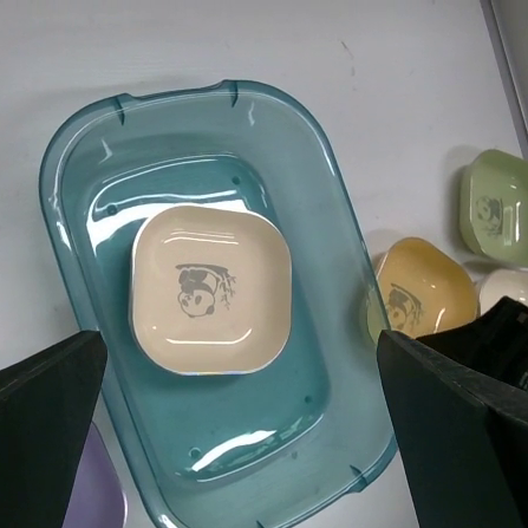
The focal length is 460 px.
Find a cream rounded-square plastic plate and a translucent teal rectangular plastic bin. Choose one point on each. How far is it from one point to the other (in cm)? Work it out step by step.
Cream rounded-square plastic plate: pixel (213, 289), depth: about 42.2 cm
Translucent teal rectangular plastic bin: pixel (331, 307), depth: about 46.4 cm
Gap across the image: about 11.6 cm
Depth gap = 46.4 - 42.2 = 4.2 cm
Total distance = sqrt(gap across the image^2 + depth gap^2) = sqrt(11.6^2 + 4.2^2) = 12.3 cm
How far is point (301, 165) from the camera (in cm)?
43.6
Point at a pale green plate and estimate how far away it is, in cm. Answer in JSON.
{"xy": [502, 202], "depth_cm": 61.8}
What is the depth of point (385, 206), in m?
0.541
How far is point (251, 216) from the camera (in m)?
0.413
